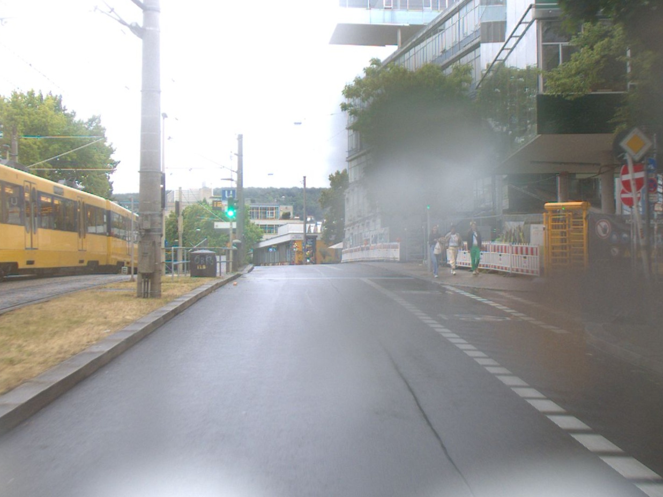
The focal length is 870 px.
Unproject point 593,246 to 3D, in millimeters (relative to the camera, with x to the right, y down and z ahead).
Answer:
(7790, -61, 25761)

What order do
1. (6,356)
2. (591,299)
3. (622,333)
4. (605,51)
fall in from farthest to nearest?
1. (605,51)
2. (591,299)
3. (622,333)
4. (6,356)

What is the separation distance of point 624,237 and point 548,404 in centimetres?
1818

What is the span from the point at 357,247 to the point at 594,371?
54021 millimetres

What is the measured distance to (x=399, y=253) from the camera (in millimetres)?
48720

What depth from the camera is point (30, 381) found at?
7.84 meters

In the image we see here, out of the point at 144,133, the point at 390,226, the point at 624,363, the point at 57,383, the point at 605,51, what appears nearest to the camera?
the point at 57,383

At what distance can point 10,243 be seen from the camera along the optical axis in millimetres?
25889

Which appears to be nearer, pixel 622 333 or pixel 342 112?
pixel 622 333

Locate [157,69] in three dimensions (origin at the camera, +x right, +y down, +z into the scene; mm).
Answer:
(-3545, -3472, 17508)

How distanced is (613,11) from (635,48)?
70cm

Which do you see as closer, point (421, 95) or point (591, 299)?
point (591, 299)

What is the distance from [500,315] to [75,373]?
10.3m

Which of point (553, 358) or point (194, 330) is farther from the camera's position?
point (194, 330)

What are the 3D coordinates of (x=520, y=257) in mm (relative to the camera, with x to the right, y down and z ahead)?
(6288, 292, 28736)

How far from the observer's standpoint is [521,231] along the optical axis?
2927 cm

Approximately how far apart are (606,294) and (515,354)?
11657 millimetres

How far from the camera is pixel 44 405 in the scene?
715 centimetres

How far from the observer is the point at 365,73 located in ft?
165

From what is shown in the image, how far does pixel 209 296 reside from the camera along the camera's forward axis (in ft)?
63.8

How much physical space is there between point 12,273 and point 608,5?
21.2 metres

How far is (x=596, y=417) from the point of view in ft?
24.4

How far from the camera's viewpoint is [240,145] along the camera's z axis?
45.1 meters
